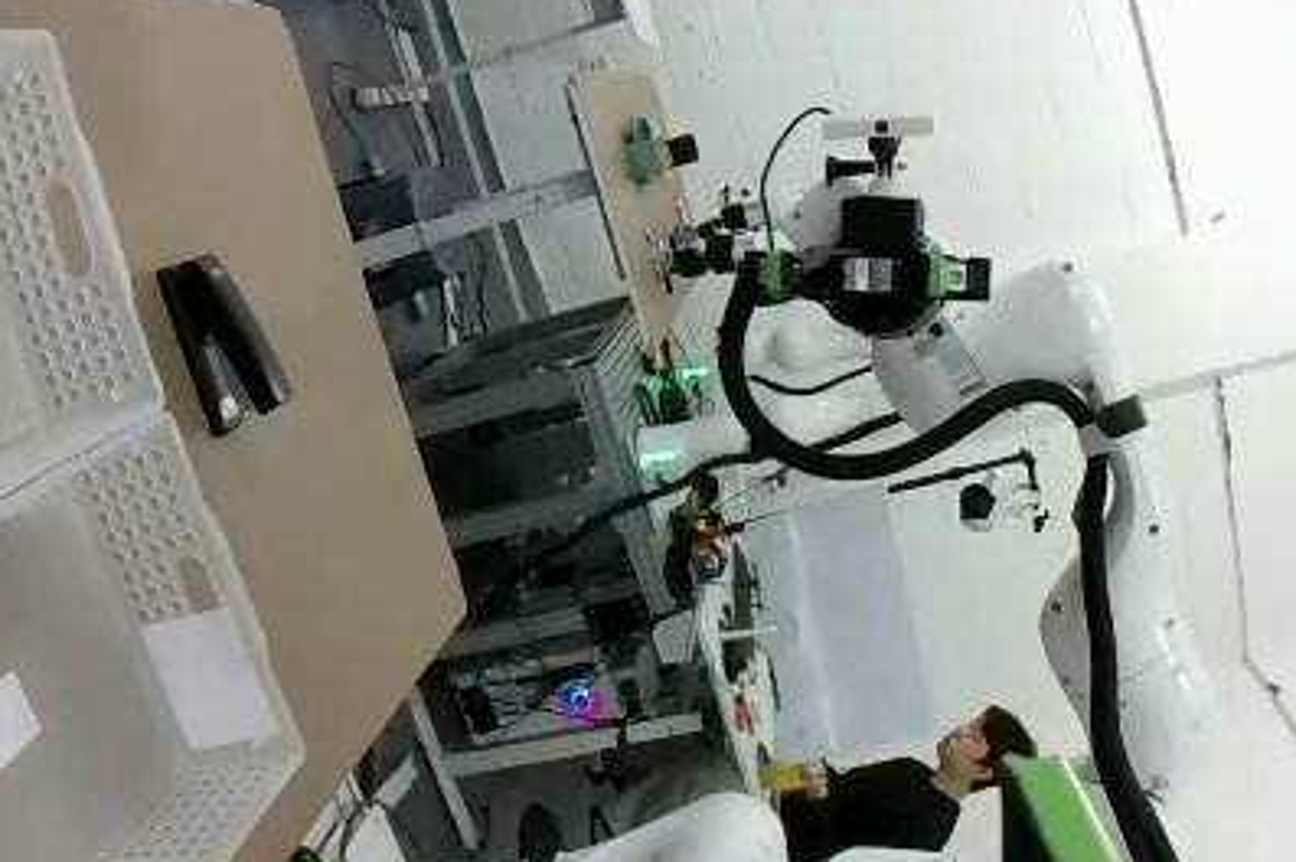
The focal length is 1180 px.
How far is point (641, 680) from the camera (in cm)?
266.4
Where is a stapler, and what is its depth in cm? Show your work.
Location: (217, 337)
Edges: (182, 356), (261, 323)
Apparent size = √((261 - 182)² + (356 - 323)²) = 86 px
Physical size ≈ 5.6 cm
Depth = focal length · physical size / apparent size = 1180 · 5.6 / 86 = 76.8 cm
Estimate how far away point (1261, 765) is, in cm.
318.5
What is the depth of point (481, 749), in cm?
260.1
